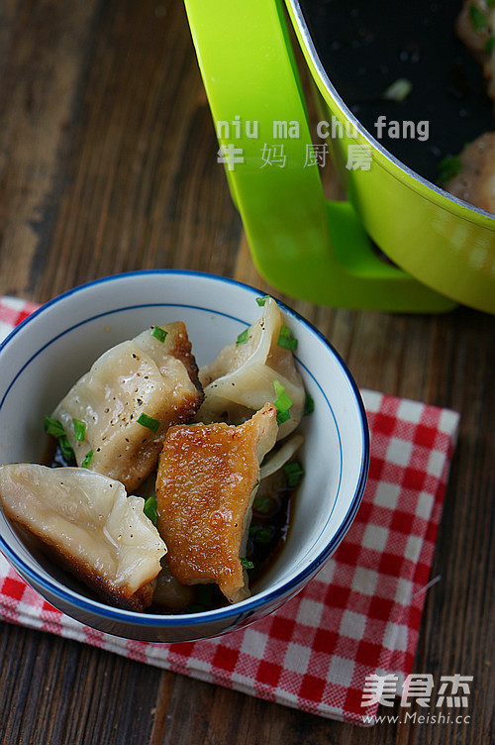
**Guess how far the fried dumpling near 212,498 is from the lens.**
0.367 metres

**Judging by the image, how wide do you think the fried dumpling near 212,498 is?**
0.031 metres

